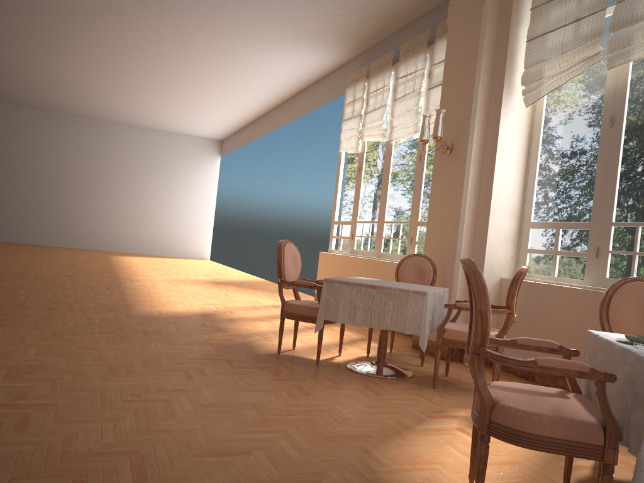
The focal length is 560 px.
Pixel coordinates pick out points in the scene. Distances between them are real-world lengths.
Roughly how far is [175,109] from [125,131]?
12.1 feet

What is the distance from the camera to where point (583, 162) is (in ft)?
14.6

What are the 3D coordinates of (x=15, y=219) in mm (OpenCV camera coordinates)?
(-9001, -855, 16372)

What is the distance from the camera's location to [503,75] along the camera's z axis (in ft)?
16.0

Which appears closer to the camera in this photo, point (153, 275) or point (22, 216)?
point (153, 275)

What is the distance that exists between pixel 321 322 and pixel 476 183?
2027 millimetres

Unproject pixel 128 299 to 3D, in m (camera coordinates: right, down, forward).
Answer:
(-2.36, 0.63, 6.80)

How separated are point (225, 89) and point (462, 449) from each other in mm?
10586

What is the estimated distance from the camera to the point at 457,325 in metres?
4.13

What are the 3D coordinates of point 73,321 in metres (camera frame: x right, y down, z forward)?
(-2.21, 0.65, 4.97)

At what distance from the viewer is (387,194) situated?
24.2 ft

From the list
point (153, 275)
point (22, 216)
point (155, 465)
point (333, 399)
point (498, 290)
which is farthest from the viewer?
point (22, 216)

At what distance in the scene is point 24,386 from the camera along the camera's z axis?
2.97 metres

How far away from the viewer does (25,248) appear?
14.3 meters

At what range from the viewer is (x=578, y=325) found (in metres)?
4.12

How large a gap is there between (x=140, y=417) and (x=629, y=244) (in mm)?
3435

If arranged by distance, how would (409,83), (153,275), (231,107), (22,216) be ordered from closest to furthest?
(409,83), (153,275), (231,107), (22,216)

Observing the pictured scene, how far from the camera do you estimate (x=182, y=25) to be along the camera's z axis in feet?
27.8

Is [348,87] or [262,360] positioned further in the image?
[348,87]

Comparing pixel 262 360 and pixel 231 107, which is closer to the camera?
pixel 262 360

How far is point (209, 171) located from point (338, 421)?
53.5ft

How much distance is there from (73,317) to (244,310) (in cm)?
225

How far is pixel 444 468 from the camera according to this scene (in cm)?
245
